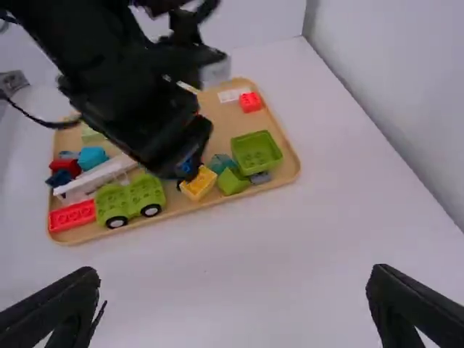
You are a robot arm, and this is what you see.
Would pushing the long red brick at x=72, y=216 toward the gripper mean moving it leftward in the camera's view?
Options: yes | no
no
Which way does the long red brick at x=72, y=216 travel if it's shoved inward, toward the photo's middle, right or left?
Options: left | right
right
